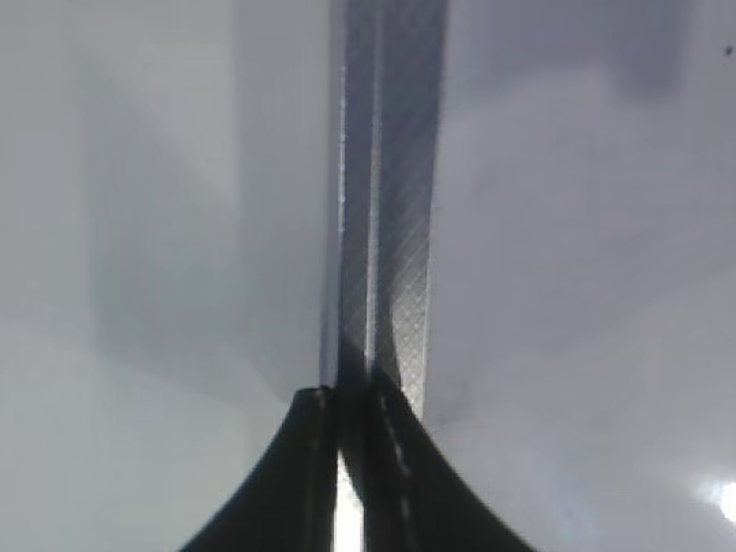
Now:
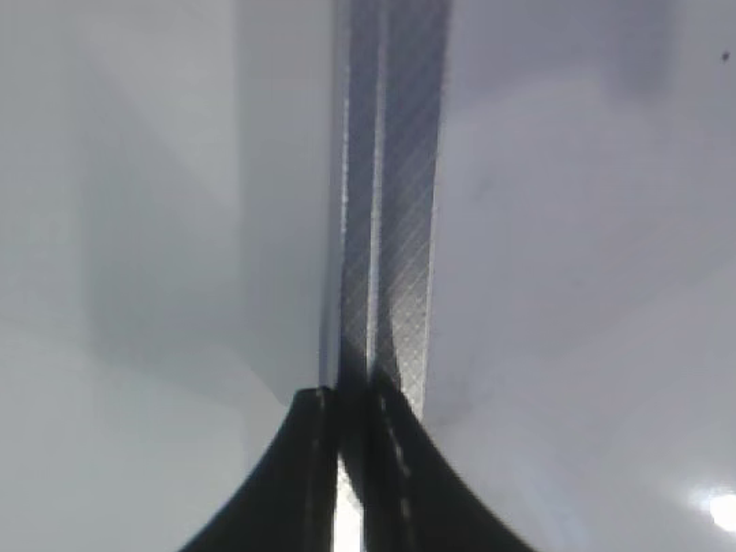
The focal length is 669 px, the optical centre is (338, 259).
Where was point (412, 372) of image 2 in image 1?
[411, 371]
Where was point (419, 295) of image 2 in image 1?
[418, 294]
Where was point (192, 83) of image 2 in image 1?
[191, 82]
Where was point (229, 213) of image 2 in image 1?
[229, 211]
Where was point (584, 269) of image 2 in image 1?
[586, 266]
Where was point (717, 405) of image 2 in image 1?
[722, 402]
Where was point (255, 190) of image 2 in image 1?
[254, 188]
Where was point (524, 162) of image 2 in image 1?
[525, 159]
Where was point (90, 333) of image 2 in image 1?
[92, 331]
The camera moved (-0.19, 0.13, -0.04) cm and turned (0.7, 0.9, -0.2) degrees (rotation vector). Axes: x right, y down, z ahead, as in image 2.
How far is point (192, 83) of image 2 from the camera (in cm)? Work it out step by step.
In image 1: (191, 82)
Lens distortion: small
Corrected for the turn = (191, 82) rotated by (-0.7, -0.9, 0.2) degrees = (181, 90)
Disparity in x = 181 - 192 = -11 px
Pixels from centre = 181 - 338 = -157 px
Depth = (focal length * move right - pixels from centre * move ahead) / disparity = (669 * (-0.19) - (-157) * (-0.04)) / (-11) = (-127.11 - 6.28) / (-11) = -133.39 / (-11) = 12.1 cm
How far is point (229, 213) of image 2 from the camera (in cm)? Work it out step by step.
In image 1: (229, 211)
Lens distortion: small
Corrected for the turn = (229, 211) rotated by (-0.7, -0.9, 0.2) degrees = (218, 219)
Disparity in x = 218 - 229 = -11 px
Pixels from centre = 218 - 338 = -120 px
Depth = (focal length * move right - pixels from centre * move ahead) / disparity = (669 * (-0.19) - (-120) * (-0.04)) / (-11) = (-127.11 - 4.8) / (-11) = -131.91 / (-11) = 12.0 cm
